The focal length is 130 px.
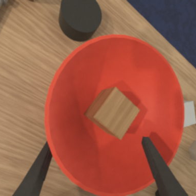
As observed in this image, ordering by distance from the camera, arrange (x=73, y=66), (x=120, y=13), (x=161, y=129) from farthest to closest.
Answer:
1. (x=120, y=13)
2. (x=161, y=129)
3. (x=73, y=66)

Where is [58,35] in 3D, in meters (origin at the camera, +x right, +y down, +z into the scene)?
(-0.045, -0.071, 0.154)

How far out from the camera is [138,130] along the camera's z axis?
0.176m

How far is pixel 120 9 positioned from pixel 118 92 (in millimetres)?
129

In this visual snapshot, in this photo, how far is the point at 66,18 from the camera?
13.4 centimetres

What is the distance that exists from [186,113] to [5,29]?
0.234 metres

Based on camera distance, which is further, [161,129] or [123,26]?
[123,26]

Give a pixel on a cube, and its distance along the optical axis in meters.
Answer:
(112, 112), 0.129 meters

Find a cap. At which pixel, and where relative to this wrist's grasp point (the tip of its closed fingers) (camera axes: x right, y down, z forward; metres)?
(80,19), offset (-0.020, -0.124, 0.004)

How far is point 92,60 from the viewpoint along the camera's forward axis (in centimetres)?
14.0

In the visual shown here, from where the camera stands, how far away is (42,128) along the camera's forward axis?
0.144 m

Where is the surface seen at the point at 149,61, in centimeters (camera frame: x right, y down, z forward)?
(5.9, -4.2, 15.4)

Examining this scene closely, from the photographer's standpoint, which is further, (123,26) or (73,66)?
(123,26)

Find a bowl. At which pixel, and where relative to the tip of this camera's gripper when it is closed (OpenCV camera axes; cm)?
(90, 144), offset (-0.9, 1.0, 1.8)

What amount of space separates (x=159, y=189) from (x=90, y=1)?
185mm

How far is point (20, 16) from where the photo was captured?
0.461 ft

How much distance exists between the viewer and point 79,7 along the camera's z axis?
0.140m

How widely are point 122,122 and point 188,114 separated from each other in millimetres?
111

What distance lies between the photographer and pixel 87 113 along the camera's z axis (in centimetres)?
14.4

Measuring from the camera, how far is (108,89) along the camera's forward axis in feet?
0.474
